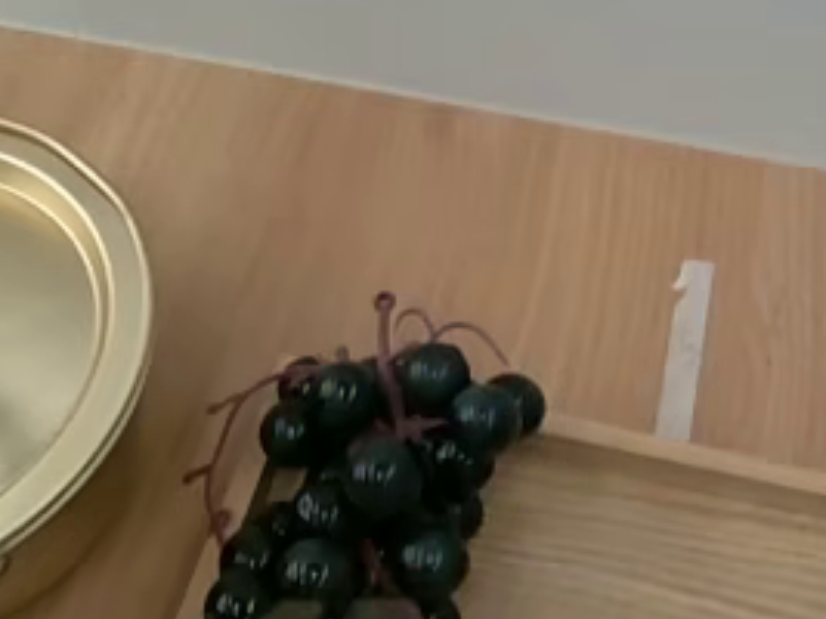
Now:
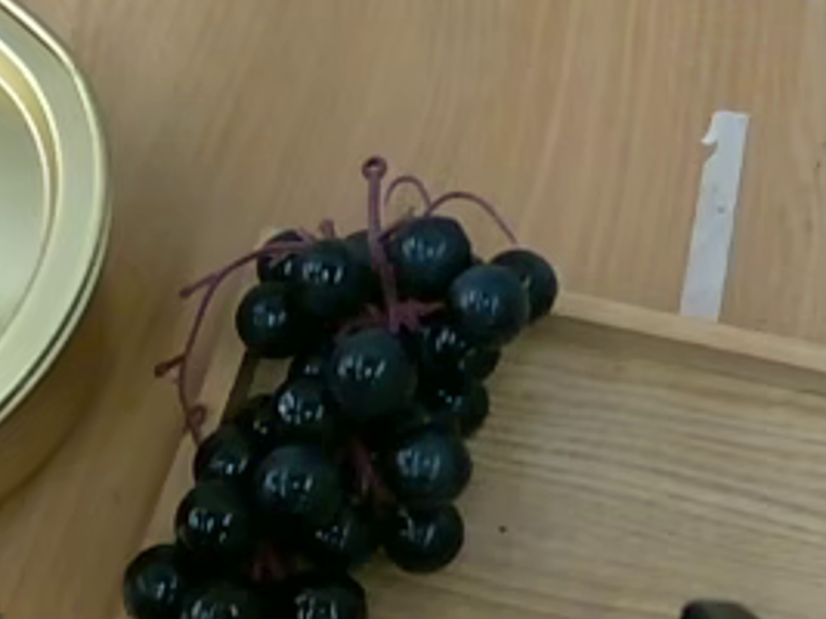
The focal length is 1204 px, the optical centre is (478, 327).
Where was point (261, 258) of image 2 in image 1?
[281, 380]
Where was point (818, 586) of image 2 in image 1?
out of view
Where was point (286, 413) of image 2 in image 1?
[304, 513]
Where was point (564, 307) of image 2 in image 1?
[551, 427]
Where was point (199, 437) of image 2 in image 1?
[223, 538]
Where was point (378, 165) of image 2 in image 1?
[388, 299]
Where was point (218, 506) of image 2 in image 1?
[243, 592]
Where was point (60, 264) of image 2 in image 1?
[110, 378]
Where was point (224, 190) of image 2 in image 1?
[245, 324]
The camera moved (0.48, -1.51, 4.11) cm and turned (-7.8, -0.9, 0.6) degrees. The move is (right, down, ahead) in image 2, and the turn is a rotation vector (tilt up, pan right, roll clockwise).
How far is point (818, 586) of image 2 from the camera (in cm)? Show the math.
Match in image 1: out of view, so can't triangulate
Depth by eye ≈ 31.7 cm
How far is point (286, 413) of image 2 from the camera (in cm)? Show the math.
Match in image 1: (304, 513)
Lens distortion: small
Corrected for the turn = (304, 513) rotated by (7.8, 0.9, -0.6) degrees = (326, 349)
Disparity in y = 349 - 413 = -64 px
Pixels from centre = 349 - 327 = 22 px
Depth = (focal length · move down - pixels from centre · move ahead) / disparity = (1204 · (-1.51) - 22 · 4.11) / (-64) = (-1818.04 - 90.42) / (-64) = -1908.46 / (-64) = 29.8 cm
